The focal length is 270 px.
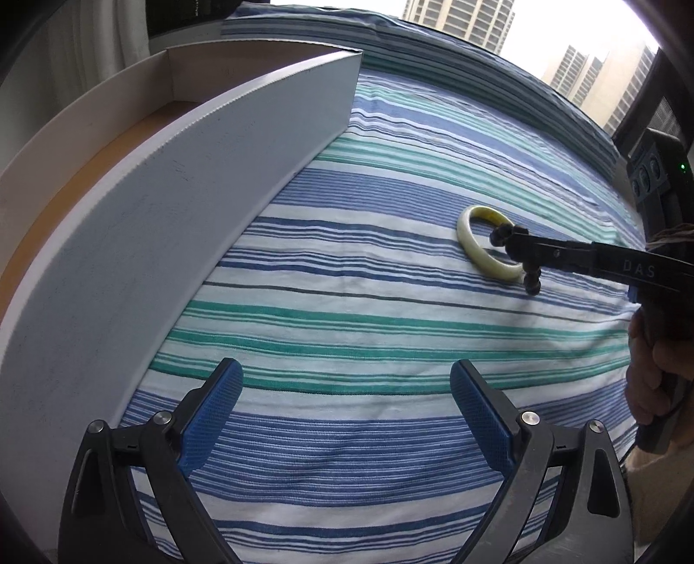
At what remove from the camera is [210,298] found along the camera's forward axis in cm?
15.6

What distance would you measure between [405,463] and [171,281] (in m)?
0.17

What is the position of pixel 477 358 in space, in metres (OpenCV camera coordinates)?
(0.091, 0.049, 0.163)

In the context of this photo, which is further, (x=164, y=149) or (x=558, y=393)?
(x=558, y=393)

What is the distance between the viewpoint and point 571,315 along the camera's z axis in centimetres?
19.8

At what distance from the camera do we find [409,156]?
266 millimetres

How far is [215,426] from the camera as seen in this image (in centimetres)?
8.2

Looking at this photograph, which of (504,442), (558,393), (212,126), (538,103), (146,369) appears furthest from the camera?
(538,103)

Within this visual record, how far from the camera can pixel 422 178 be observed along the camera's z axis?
0.25m

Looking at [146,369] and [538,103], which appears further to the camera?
[538,103]

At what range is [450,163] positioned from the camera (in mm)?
275

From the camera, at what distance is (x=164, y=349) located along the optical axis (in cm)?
13.4

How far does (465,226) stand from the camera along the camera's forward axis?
0.683 ft

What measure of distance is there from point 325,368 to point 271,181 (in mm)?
140

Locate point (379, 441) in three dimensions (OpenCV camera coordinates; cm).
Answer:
(2.0, 8.5, 13.1)

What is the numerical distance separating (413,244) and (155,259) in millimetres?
175

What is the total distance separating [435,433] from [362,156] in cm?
25.0

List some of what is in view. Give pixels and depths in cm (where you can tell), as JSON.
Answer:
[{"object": "white box", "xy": [182, 182], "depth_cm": 10.3}, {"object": "bangle", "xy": [473, 247]}, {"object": "beads", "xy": [531, 282], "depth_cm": 18.3}]
